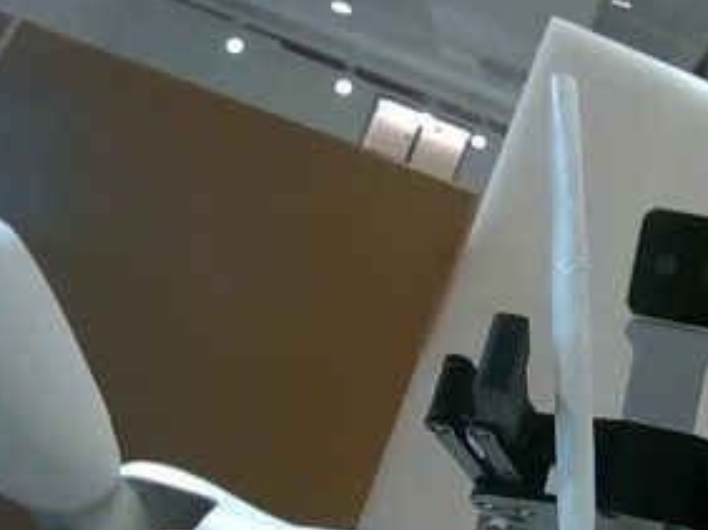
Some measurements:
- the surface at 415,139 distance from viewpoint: 4.920 meters
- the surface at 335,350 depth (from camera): 0.963 meters
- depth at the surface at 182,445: 0.976 meters
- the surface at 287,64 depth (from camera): 5.195 meters
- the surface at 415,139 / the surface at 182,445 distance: 4.048 meters
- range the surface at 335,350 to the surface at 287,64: 4.374 meters
